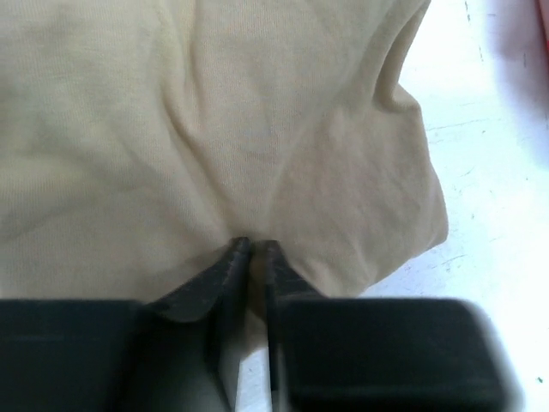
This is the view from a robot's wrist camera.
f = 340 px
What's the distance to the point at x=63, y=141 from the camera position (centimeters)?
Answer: ~10.9 cm
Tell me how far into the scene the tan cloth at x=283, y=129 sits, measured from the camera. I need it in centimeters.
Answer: ~14.3 cm
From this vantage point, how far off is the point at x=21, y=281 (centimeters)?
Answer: ~11.0 cm
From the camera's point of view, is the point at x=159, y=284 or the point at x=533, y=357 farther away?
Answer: The point at x=533, y=357
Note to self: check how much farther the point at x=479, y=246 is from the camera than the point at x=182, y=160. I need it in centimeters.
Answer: ~13.0 cm
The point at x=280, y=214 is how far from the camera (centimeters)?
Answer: ~14.9 cm
